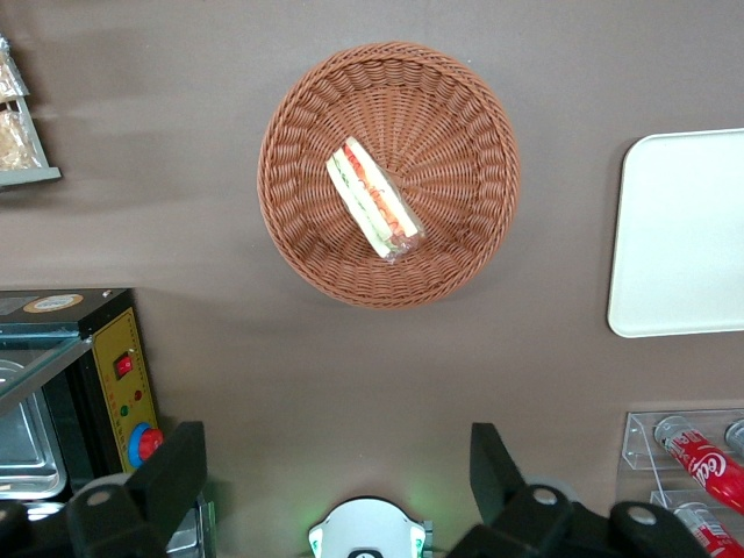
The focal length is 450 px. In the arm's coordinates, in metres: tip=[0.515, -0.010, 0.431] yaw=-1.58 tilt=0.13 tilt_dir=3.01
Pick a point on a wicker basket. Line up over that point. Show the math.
Wicker basket: pixel (433, 124)
Spot straight below the gripper: (368, 227)
Gap right in the picture ≈ 0.078 m
Gap up in the picture ≈ 0.123 m
Picture right, in the arm's axes = (cos(yaw), sin(yaw)) = (cos(-1.58), sin(-1.58)) = (-0.009, -1.000)
Picture up, in the arm's axes = (-sin(yaw), cos(yaw)) = (1.000, -0.009)
Move = gap right * picture right + gap up * picture up = 0.078 * (-0.009, -1.000) + 0.123 * (1.000, -0.009) = (0.122, -0.079) m
Target = tip + move = (0.515, -0.010) + (0.122, -0.079) = (0.637, -0.089) m
Distance to move = sqrt(0.122^2 + (-0.079)^2) = 0.145 m
Lined up already (within 0.02 m)? 0.145 >= 0.02, so no
